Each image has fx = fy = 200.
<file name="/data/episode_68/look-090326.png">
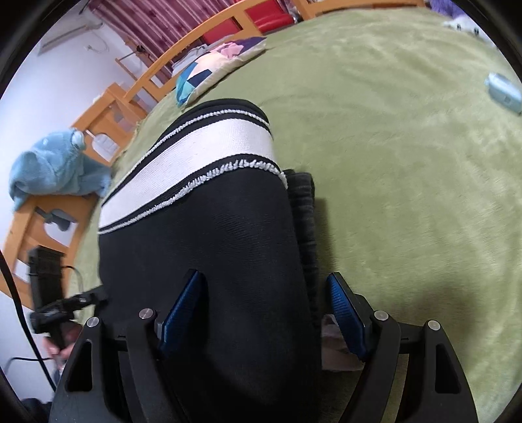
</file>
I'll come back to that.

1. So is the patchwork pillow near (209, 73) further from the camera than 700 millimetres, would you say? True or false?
False
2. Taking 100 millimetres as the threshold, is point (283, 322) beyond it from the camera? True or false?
False
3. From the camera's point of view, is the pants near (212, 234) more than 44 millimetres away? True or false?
True
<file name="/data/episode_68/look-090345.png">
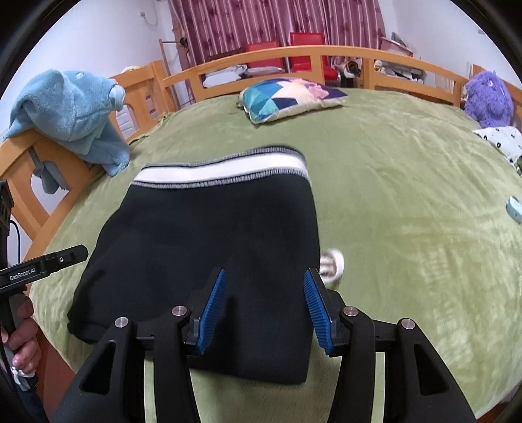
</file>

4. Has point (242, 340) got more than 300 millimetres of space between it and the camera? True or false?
False
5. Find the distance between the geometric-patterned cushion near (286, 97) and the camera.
Approx. 532 millimetres
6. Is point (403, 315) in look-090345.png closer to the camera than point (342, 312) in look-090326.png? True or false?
False
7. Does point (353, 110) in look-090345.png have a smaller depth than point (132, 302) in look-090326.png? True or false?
False
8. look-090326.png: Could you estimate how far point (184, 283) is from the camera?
Approx. 92 millimetres
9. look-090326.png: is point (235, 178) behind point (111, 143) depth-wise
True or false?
False
